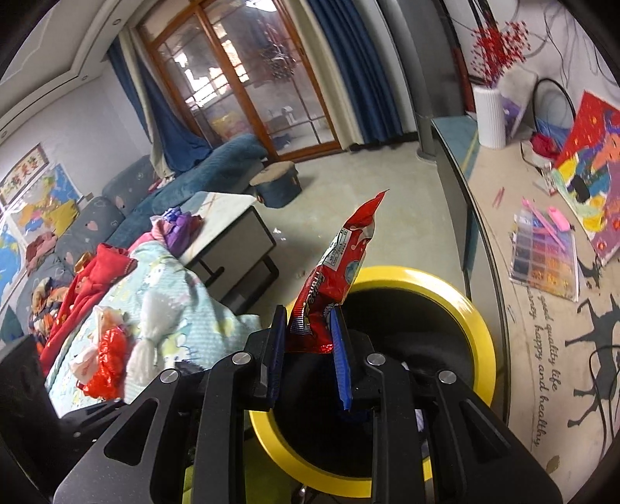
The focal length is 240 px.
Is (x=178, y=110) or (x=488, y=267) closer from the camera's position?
(x=488, y=267)

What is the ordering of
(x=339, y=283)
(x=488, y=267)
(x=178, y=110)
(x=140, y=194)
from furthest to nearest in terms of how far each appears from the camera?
(x=140, y=194), (x=178, y=110), (x=488, y=267), (x=339, y=283)

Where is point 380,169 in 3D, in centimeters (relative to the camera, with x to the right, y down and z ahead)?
(51.1, -60.3, 156.4)

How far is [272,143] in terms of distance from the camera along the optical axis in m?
2.377

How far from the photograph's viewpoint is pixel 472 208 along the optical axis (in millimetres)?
438

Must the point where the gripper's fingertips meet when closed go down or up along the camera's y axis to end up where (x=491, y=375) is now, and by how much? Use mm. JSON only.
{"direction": "down", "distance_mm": 76}

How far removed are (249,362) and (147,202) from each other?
2.641 m

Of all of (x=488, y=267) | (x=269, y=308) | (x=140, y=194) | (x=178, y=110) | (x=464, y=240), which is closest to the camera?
(x=488, y=267)

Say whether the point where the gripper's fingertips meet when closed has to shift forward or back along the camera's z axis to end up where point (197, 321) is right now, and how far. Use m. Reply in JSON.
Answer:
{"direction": "forward", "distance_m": 0.153}

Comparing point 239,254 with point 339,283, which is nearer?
point 339,283

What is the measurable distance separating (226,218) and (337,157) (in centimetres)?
146.3

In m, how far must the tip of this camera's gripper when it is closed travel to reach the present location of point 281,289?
0.987

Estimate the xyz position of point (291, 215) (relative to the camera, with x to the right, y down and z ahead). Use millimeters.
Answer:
(-115, -256, 1548)

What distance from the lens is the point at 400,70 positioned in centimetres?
129.8

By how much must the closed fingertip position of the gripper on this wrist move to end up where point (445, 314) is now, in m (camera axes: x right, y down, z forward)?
(0.159, 0.034, 0.110)

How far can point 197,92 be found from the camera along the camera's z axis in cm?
205.4

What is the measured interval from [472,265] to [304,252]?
847 mm

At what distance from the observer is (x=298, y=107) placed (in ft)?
6.590

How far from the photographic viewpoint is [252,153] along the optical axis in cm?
213.9

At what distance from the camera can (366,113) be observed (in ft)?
5.131

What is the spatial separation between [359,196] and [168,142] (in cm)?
220.1

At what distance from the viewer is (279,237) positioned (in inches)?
55.97

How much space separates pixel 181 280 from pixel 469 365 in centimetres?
43.8

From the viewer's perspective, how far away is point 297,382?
0.943 feet

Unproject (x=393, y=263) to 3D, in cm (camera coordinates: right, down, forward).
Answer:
(35.9, 3.8, 96.1)

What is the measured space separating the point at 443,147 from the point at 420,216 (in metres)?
0.462

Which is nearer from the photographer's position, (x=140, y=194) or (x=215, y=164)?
(x=215, y=164)
